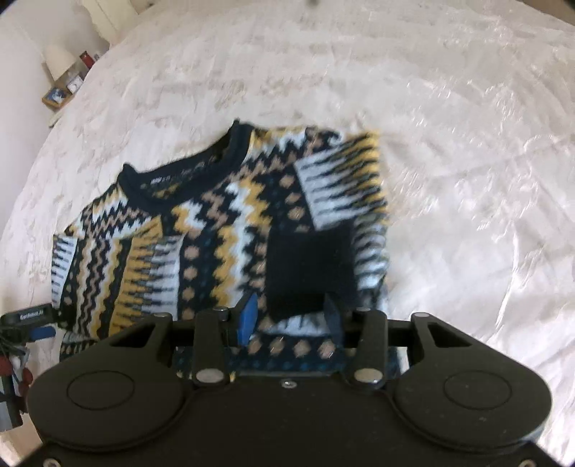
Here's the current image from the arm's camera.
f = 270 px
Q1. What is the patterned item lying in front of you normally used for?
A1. It is normally worn on the upper body as clothing.

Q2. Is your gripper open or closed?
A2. Your gripper is open, with a gap between its two fingers.

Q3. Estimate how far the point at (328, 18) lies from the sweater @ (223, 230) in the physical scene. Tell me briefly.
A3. Roughly 44.8 centimeters.

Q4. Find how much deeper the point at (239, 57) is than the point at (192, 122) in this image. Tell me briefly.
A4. Roughly 4.8 centimeters.

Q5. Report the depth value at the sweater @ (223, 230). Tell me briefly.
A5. Maybe 21.9 centimeters.

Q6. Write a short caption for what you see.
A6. Patterned top laid on a pale sheet

